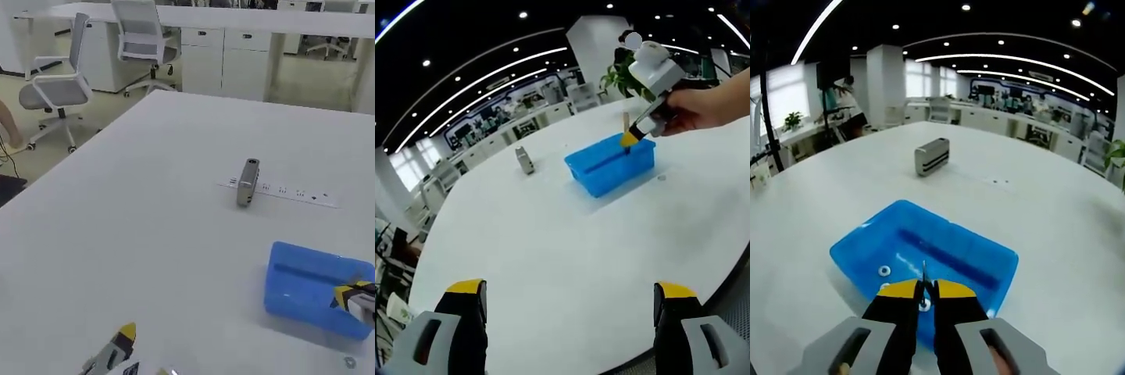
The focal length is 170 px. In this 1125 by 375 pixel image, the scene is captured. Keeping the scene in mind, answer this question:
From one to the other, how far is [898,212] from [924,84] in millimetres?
6142

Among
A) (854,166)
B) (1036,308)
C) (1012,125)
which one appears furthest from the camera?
(1012,125)

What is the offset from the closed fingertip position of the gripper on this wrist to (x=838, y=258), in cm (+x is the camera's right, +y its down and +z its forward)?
(-9.6, 0.0, 1.4)

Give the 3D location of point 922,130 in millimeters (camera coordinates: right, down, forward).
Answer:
(-74, -290, 809)

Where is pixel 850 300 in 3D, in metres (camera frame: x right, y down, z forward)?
(-0.099, 0.129, 0.138)

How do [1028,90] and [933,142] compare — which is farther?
[1028,90]

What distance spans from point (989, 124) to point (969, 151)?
2.106 meters

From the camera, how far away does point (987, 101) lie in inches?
186.65

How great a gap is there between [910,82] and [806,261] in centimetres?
581.0

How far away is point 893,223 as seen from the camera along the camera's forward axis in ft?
0.709

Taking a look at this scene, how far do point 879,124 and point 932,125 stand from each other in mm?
3525

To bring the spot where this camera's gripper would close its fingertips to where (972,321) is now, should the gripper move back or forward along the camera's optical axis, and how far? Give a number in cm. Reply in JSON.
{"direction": "back", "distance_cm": 6.7}

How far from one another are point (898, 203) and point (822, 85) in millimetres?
1913

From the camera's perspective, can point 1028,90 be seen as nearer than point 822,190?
No

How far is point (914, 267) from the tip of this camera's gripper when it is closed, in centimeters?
7.5

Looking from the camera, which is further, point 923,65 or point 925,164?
point 923,65

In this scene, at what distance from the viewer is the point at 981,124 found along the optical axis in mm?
2410

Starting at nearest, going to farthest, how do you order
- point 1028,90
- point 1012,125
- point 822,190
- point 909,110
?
point 822,190 → point 1012,125 → point 909,110 → point 1028,90

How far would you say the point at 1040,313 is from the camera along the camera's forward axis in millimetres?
126

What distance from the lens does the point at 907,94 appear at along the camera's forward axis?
189.10 inches

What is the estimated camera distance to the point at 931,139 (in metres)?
0.656

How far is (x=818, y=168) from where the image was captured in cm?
43.9

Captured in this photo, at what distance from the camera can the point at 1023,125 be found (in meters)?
3.795

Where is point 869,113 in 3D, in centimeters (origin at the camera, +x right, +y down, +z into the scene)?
(-178.7, -202.4, 386.9)

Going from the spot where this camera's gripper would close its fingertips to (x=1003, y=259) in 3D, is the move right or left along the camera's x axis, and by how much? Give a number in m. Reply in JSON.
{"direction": "right", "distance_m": 0.077}

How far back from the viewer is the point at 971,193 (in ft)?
1.098

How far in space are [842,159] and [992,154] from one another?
20.27 inches
